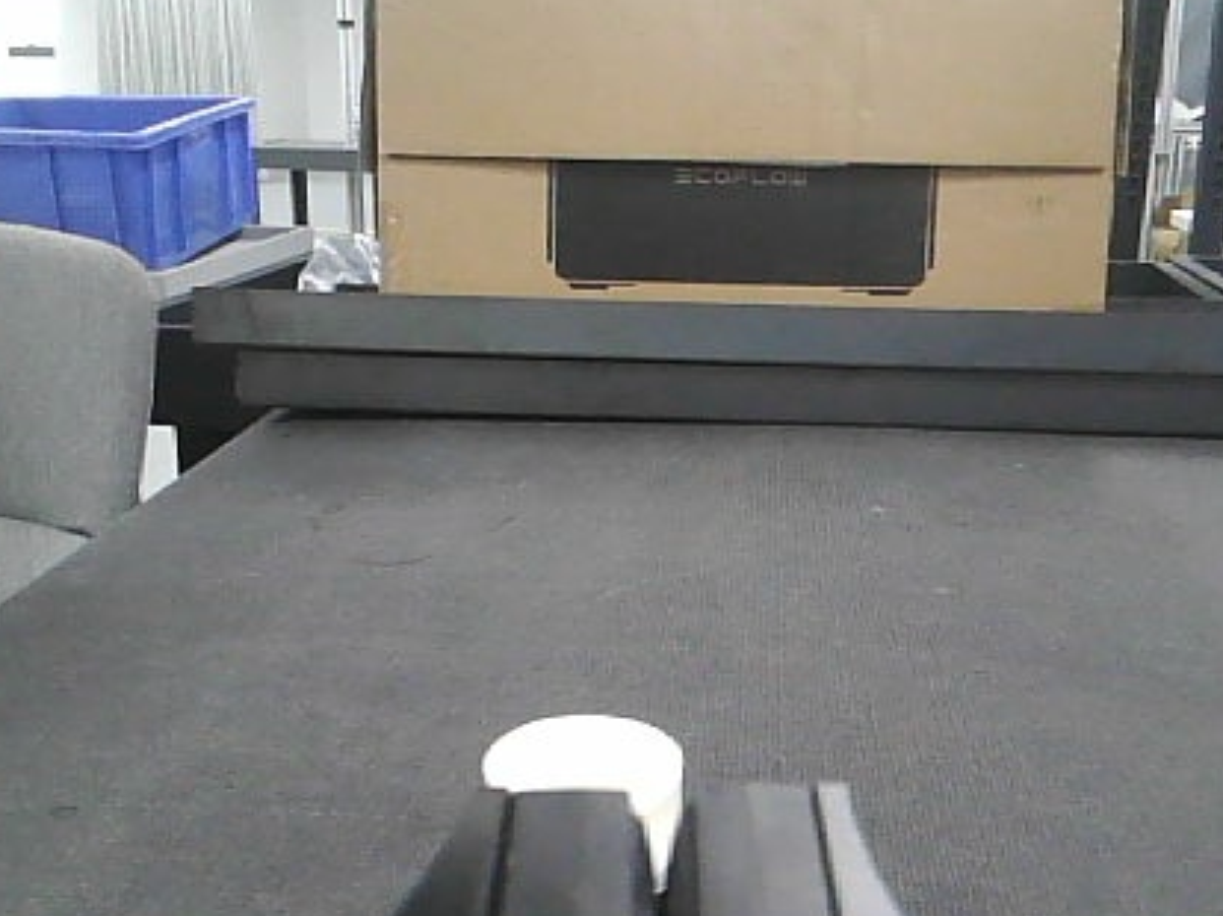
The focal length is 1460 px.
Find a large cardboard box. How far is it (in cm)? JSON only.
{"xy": [875, 125], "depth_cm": 88.2}
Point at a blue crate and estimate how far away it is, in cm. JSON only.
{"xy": [146, 175], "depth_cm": 137.8}
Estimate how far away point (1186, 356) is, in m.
0.90
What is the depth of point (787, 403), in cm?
93.2
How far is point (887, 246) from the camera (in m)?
0.91
